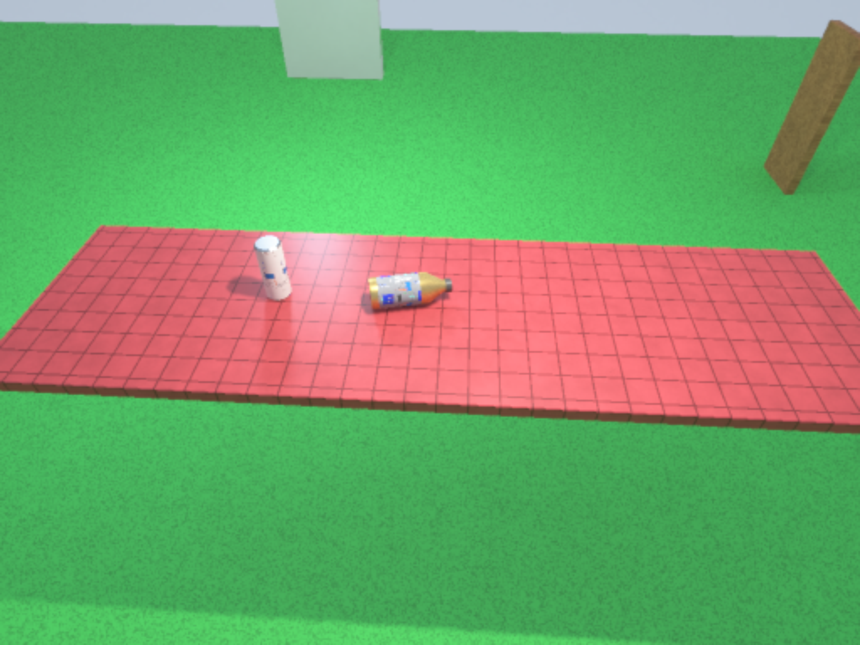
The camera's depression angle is 44°.
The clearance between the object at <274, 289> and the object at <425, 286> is 170 millimeters.
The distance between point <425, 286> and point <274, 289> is 317 millimeters.
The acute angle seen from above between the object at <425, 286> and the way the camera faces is 80°.
